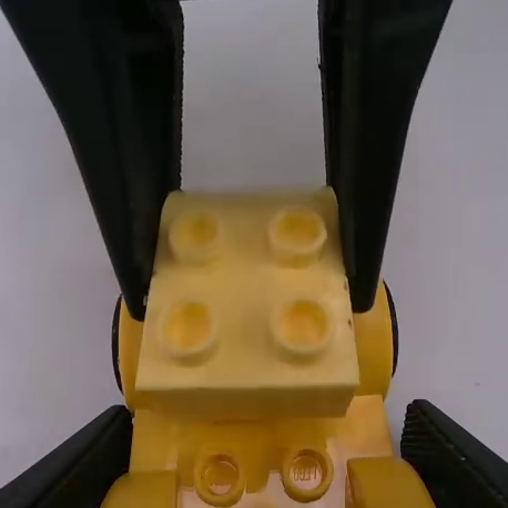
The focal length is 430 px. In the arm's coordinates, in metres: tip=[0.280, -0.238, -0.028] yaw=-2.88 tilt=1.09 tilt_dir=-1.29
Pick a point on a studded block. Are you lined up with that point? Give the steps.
Studded block: at (246, 333)
Spot straight below the gripper: (270, 427)
Offset right in the picture ≈ -0.003 m
Offset up in the picture ≈ 0.005 m
Picture right, in the arm's axes = (cos(yaw), sin(yaw)) = (cos(-2.88), sin(-2.88)) = (-0.966, -0.259)
Picture up, in the arm's axes = (-sin(yaw), cos(yaw)) = (0.259, -0.966)
Move = offset right × picture right + offset up × picture up = -0.003 × (-0.966, -0.259) + 0.005 × (0.259, -0.966) = (0.004, -0.004) m
New position = tip + move = (0.280, -0.238) + (0.004, -0.004) = (0.284, -0.242) m
Distance to move = √(0.004² + (-0.004)²) = 0.006 m
Lined up (within 0.02 m)? 0.006 < 0.02, so yes
